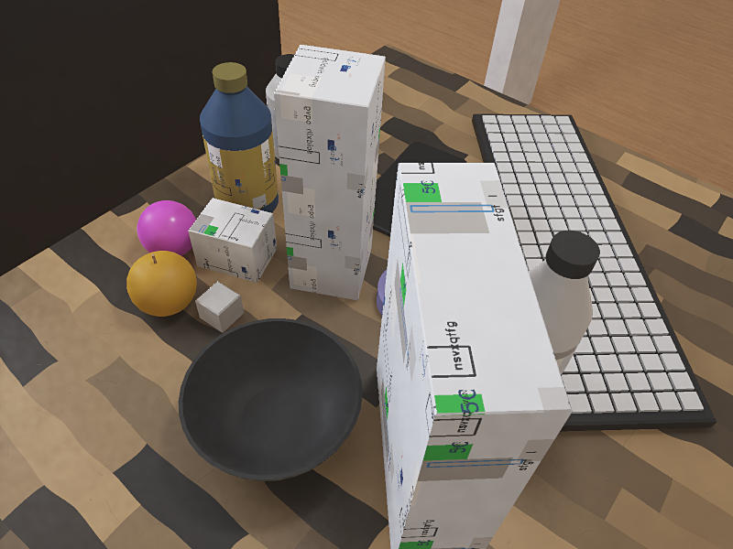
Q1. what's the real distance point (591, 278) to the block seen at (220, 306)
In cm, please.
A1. 35.3

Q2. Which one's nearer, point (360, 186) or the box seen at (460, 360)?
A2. box seen at (460, 360)

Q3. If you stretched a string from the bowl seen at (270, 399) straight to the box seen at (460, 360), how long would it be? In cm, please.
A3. 27.0

